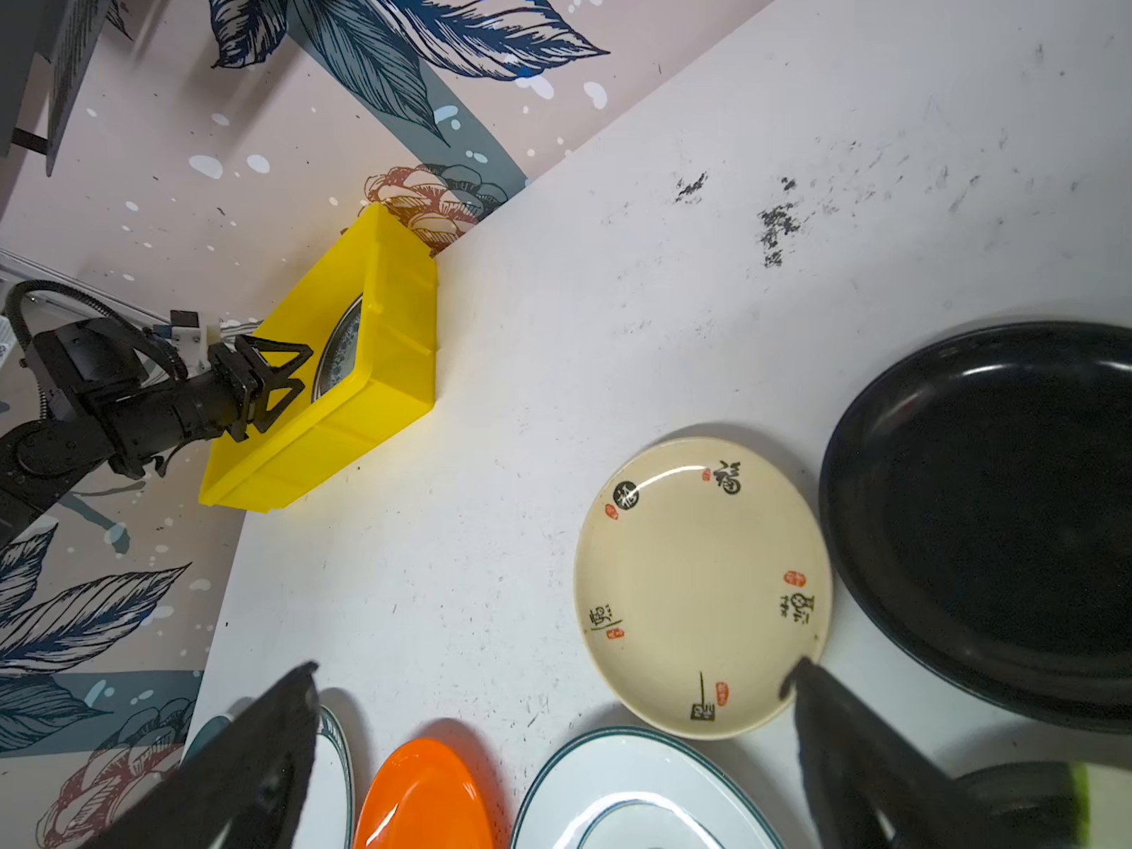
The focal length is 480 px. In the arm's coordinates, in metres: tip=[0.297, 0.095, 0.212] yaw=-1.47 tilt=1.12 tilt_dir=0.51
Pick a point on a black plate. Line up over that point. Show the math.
Black plate: at (1029, 482)
Where the gripper would land: (813, 693)
Offset right in the picture: about 0.106 m
Offset up in the picture: about 0.073 m
Picture right, in the arm's axes = (cos(yaw), sin(yaw)) = (cos(-1.47), sin(-1.47)) = (0.101, -0.995)
Picture up, in the arm's axes = (-sin(yaw), cos(yaw)) = (0.995, 0.101)
Move = offset right * picture right + offset up * picture up = 0.106 * (0.101, -0.995) + 0.073 * (0.995, 0.101) = (0.083, -0.098) m
Goal = tip + move = (0.297, 0.095) + (0.083, -0.098) = (0.380, -0.003) m
Distance to move = sqrt(0.083^2 + (-0.098)^2) = 0.128 m
Lined up already (within 0.02 m)? 0.128 >= 0.02, so no
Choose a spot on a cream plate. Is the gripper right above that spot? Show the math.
Cream plate: at (703, 576)
Where the gripper would land: (813, 693)
Offset right in the picture: about -0.044 m
Offset up in the picture: about 0.058 m
Picture right, in the arm's axes = (cos(yaw), sin(yaw)) = (cos(-1.47), sin(-1.47)) = (0.101, -0.995)
Picture up, in the arm's axes = (-sin(yaw), cos(yaw)) = (0.995, 0.101)
Move = offset right * picture right + offset up * picture up = -0.044 * (0.101, -0.995) + 0.058 * (0.995, 0.101) = (0.053, 0.050) m
Goal = tip + move = (0.297, 0.095) + (0.053, 0.050) = (0.350, 0.145) m
Distance to move = sqrt(0.053^2 + 0.050^2) = 0.073 m
Lined up (within 0.02 m)? 0.073 >= 0.02, so no
